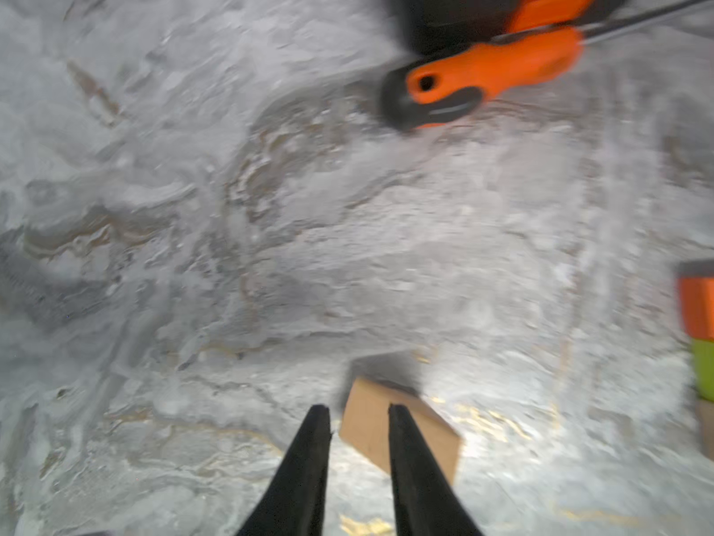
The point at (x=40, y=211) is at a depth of 17.5 cm.
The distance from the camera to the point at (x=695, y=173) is 16.6 cm.
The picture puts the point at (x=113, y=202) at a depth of 17.4 cm.
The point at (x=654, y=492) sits 16.2 cm from the camera.
